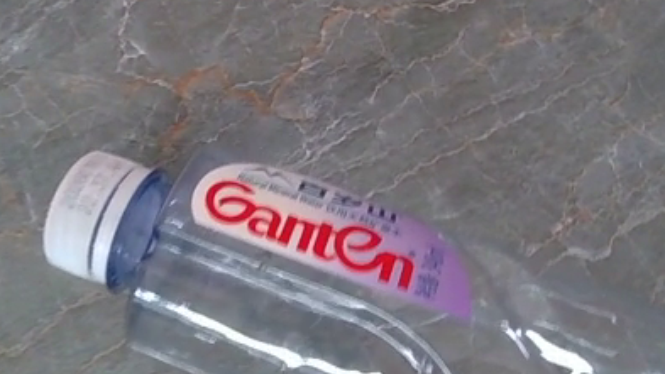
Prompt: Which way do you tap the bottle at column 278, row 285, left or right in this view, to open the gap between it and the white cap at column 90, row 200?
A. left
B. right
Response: B.

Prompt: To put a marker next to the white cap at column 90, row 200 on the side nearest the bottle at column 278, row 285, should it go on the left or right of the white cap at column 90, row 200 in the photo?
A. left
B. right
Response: B.

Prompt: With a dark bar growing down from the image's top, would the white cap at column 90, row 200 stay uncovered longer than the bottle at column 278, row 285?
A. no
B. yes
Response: A.

